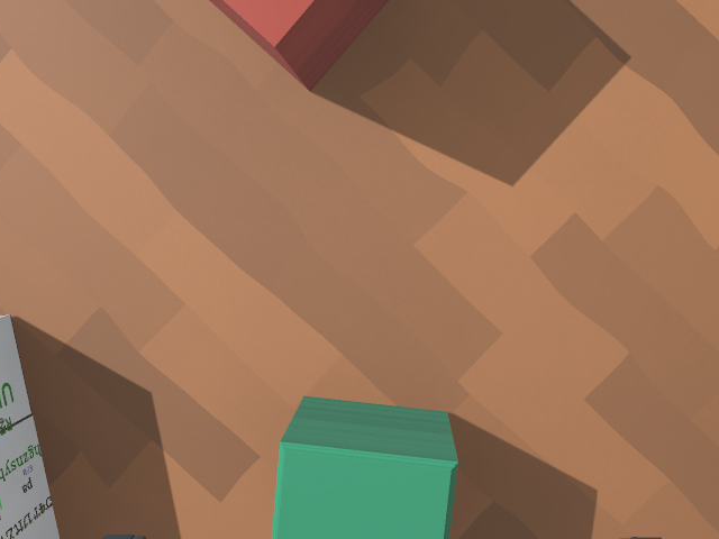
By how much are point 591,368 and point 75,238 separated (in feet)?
0.350

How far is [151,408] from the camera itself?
14.0 centimetres

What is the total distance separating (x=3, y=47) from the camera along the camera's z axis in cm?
13.5

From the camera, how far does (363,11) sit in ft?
0.393

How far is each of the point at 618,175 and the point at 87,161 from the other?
105 mm

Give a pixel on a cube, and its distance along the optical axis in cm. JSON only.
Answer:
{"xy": [364, 473], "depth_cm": 10.8}

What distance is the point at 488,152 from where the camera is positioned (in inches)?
5.14

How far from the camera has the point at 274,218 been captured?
0.441ft

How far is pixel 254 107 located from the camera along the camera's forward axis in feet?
0.435

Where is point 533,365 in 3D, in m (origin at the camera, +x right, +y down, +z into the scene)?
(0.035, 0.019, 0.134)

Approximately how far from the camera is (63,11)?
0.133m

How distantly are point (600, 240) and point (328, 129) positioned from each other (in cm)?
5.7

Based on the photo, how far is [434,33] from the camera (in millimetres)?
129

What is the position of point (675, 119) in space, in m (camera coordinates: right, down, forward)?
(0.060, -0.029, 0.128)

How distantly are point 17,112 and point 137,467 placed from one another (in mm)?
76
